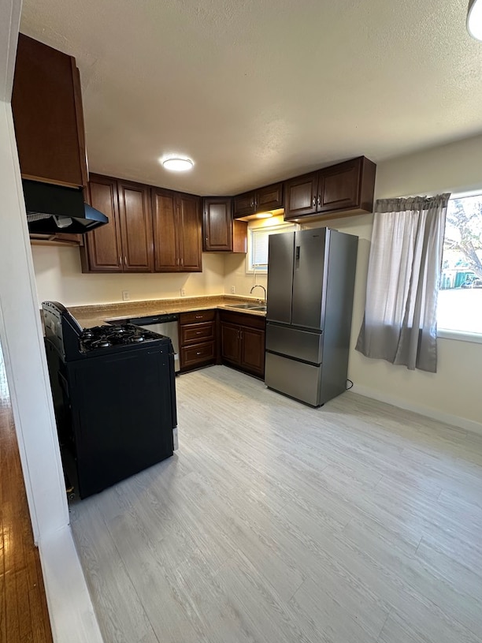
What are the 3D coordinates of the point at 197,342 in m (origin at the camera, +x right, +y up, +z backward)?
(-0.62, -0.29, -3.86)

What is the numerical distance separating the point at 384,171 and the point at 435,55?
4.84ft

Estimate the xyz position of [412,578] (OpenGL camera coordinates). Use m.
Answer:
(0.79, -1.19, -1.28)

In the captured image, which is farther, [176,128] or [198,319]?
[198,319]

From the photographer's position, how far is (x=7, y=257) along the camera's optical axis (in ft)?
3.74

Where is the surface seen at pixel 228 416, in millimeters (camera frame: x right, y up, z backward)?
(-127, -925, -2676)

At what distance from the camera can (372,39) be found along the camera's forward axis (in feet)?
4.06

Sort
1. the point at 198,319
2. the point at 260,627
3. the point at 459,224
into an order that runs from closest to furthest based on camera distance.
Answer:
the point at 260,627, the point at 459,224, the point at 198,319

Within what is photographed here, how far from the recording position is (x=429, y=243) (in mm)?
2455

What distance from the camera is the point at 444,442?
228cm

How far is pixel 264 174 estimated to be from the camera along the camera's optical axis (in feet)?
10.00

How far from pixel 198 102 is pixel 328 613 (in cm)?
272

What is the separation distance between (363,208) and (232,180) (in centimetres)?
153

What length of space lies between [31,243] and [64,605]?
3003 mm

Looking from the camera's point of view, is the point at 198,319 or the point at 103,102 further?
the point at 198,319

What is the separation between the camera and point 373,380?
306cm

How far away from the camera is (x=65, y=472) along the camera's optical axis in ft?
6.01

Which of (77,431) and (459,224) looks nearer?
(77,431)

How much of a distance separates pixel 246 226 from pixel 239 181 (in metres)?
0.92

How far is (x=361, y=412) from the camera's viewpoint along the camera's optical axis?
2778mm

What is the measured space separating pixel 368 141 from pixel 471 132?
766mm

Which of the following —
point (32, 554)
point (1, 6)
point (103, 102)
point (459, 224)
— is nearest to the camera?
point (1, 6)

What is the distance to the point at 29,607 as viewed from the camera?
1.13 m
